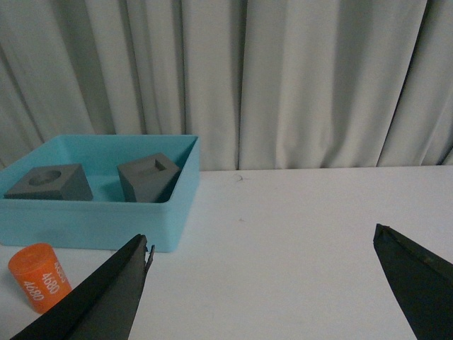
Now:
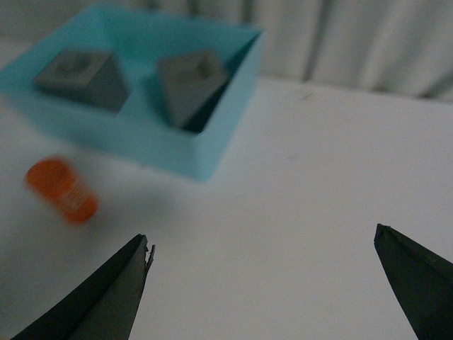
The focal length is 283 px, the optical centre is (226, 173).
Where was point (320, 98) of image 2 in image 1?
[251, 179]
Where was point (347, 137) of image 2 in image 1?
[278, 201]
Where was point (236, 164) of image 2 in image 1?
[196, 235]
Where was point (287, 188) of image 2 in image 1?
[242, 244]
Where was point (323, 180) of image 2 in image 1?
[268, 233]
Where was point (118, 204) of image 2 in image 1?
hidden
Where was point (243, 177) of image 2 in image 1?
[204, 243]
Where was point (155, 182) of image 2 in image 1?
hidden
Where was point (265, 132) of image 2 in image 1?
[215, 208]
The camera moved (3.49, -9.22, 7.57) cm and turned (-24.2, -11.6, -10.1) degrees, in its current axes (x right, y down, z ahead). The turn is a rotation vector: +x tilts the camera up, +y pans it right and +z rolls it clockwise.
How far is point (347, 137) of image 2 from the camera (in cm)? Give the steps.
Match in image 1: (278, 201)
Lens distortion: small
Without the rotation = (278, 201) rotated by (24.2, 11.6, 10.1) degrees = (350, 92)
Disparity in y = 92 - 137 = -45 px
Pixels from centre = 92 - 173 = -81 px
Depth = (focal length · move down - pixels from centre · move ahead) / disparity = (283 · (-9.22) - (-81) · 7.57) / (-45) = (-2609.26 - (-613.17)) / (-45) = -1996.09 / (-45) = 44.4 cm
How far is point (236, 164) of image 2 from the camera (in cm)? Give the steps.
Match in image 1: (196, 235)
Lens distortion: small
Without the rotation = (196, 235) rotated by (24.2, 11.6, 10.1) degrees = (254, 113)
Disparity in y = 113 - 164 = -51 px
Pixels from centre = 113 - 173 = -60 px
Depth = (focal length · move down - pixels from centre · move ahead) / disparity = (283 · (-9.22) - (-60) · 7.57) / (-51) = (-2609.26 - (-454.2)) / (-51) = -2155.06 / (-51) = 42.3 cm
